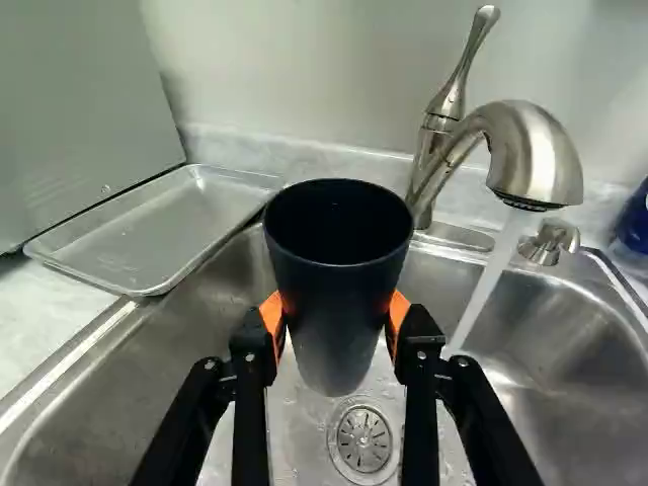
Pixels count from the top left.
Operator: How far apart are the spot at pixel (65,471) and the metal tray near (153,228) in real space, point to point? [millimeters] Reply in plain English.
Robot: 307 mm or so.
Operator: For the faucet near (532,161) and the metal tray near (153,228), whose distance to the camera is larger? Reply in plain English.
Robot: The metal tray is farther.
Operator: Next: depth of the spot at pixel (204,153) minus depth of the spot at pixel (238,67). [millimeters] Reply in plain English.
Robot: Roughly 97 mm.
Operator: Using depth, how far is the sink basin near (228,314) from the faucet near (532,161)? [millimeters] Reply in plain English.
Robot: They're about 406 mm apart.
Operator: Find the depth of the sink basin near (228,314). [millimeters] Reply in plain English.
Robot: Looks like 387 mm.
